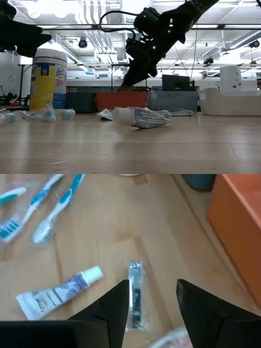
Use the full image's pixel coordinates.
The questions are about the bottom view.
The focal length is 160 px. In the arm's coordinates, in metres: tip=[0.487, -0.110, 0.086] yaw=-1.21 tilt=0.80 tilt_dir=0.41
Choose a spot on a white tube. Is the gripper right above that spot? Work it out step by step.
White tube: at (59, 293)
Going straight down, the gripper lands at: (153, 309)
Gap right in the image ≈ -0.105 m
Gap up in the image ≈ 0.013 m
Image right, in the arm's axes = (cos(yaw), sin(yaw)) = (cos(-1.21), sin(-1.21)) = (0.353, -0.936)
Image up, in the arm's axes = (-sin(yaw), cos(yaw)) = (0.936, 0.353)
Move = gap right · image right + gap up · image up = -0.105 · (0.353, -0.936) + 0.013 · (0.936, 0.353) = (-0.025, 0.103) m
Goal = tip + move = (0.487, -0.110) + (-0.025, 0.103) = (0.462, -0.007) m
Length of the move = √((-0.025)² + 0.103²) = 0.106 m
Lined up (within 0.02 m)? 0.106 ≥ 0.02, so no
